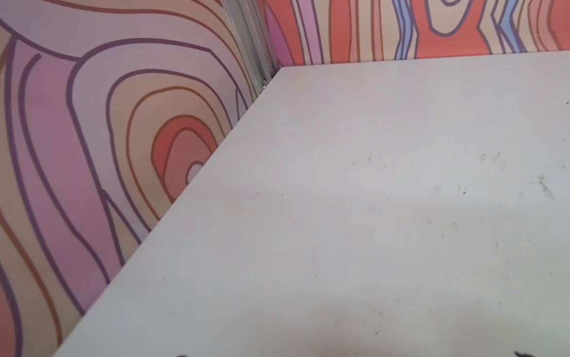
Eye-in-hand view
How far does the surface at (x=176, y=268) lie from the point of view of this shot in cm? ~26.6cm.
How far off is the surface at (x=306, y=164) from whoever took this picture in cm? ~30.6cm.
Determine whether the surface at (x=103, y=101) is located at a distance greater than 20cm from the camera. Yes.
